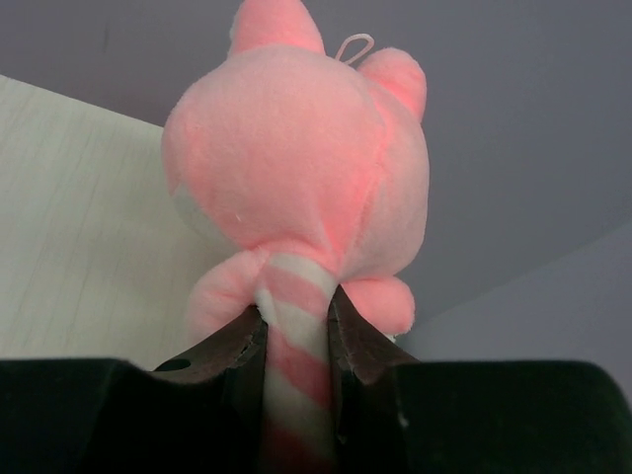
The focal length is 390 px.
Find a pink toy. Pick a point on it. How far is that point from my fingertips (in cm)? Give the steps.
Where the fingertips would meet: at (304, 290), depth ≈ 14.9 cm
Pink toy: at (294, 152), depth ≈ 11.9 cm
Ahead = object depth - fingertip depth = 11.9 - 14.9 = -3.0 cm
Right of the fingertips ≈ -0.2 cm
Down from the fingertips ≈ -4.6 cm
Distance = √(ahead² + right² + down²) = √((-3.0)² + (-0.2)² + (-4.6)²) = 5.5 cm
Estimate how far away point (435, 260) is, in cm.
52.1
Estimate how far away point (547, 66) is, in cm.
29.7
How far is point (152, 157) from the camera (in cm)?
23.0
